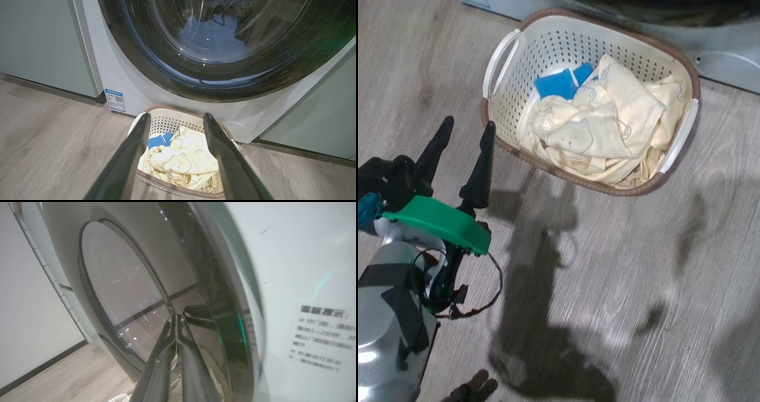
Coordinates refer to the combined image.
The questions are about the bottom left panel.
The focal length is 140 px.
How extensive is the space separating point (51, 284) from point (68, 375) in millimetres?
663

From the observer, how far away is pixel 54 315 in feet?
3.307

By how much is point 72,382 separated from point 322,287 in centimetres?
103.3

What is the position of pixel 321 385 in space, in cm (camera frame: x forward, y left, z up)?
(8.5, -9.8, -5.7)

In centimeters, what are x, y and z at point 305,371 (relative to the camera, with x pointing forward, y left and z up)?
(8.7, -8.6, -4.6)

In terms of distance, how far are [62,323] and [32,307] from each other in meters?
0.221

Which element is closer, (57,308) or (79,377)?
(79,377)

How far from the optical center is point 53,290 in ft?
3.204

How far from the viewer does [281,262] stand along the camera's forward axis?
6.9 cm

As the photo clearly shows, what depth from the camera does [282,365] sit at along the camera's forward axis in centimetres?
9.5

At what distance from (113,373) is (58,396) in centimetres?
28.5

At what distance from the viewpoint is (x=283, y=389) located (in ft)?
0.336

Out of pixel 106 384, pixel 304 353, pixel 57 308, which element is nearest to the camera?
pixel 304 353

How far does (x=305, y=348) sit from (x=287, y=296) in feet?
0.119

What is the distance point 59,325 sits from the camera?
1047mm

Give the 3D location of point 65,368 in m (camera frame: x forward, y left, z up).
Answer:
(0.832, 0.708, -0.423)

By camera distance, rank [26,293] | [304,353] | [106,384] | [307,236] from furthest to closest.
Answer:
[26,293] → [106,384] → [304,353] → [307,236]

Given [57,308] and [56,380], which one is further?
[57,308]

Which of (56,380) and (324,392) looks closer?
(324,392)

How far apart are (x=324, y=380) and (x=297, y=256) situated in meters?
0.085

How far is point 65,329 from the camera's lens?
3.567 feet

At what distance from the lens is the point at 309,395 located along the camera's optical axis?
93 mm

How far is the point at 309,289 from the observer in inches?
2.68
